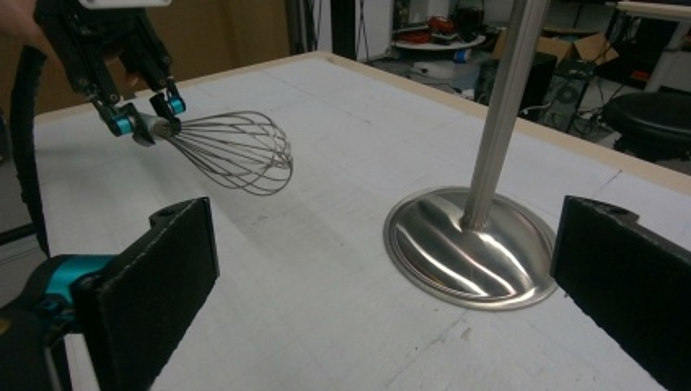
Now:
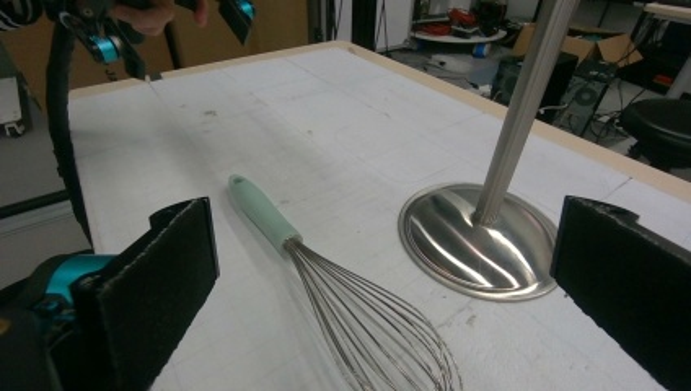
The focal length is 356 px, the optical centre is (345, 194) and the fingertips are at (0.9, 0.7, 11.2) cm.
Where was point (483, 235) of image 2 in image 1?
[473, 240]
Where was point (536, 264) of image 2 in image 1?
[532, 268]
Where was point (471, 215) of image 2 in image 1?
[460, 220]
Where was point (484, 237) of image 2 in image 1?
[475, 242]
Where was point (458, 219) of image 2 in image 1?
[447, 224]
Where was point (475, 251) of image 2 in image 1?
[466, 258]
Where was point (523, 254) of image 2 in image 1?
[517, 258]
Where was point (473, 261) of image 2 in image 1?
[465, 268]
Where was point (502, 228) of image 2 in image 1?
[493, 232]
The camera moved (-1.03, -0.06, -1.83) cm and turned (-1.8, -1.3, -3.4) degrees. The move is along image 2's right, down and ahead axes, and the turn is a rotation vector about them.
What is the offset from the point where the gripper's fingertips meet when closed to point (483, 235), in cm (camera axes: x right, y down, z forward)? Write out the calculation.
In image 1: (473, 240)
Lens distortion: small
With the camera's turn undone = (473, 240) rotated by (1.8, 1.3, 3.4) degrees = (479, 237)
Disparity in x = 479 - 483 = -4 px, too small to triangulate
Depth ≈ 30.4 cm
Right of the camera = (x - centre x) · depth / focal length = (483 - 345) · 30.4 / 356 = 11.8 cm
Down from the camera = (y - centre y) · depth / focal length = (235 - 194) · 30.4 / 356 = 3.5 cm
From the fingertips = (right, down, depth) - fingertips = (11.8, 3.5, 30.4) - (0.9, 0.7, 11.2) = (10.9, 2.8, 19.2) cm
Between the fingers? no
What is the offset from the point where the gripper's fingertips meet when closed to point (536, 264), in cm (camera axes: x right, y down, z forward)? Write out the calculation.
In image 1: (532, 268)
Lens distortion: small
With the camera's turn undone = (532, 268) rotated by (1.8, 1.3, 3.4) degrees = (537, 268)
Disparity in y = 268 - 264 = 4 px, too small to triangulate
Depth ≈ 28.0 cm
Right of the camera ≈ 15.2 cm
Down from the camera ≈ 5.5 cm
From the fingertips = (right, down, depth) - fingertips = (15.2, 5.5, 28.0) - (0.9, 0.7, 11.2) = (14.3, 4.8, 16.8) cm
Between the fingers? no
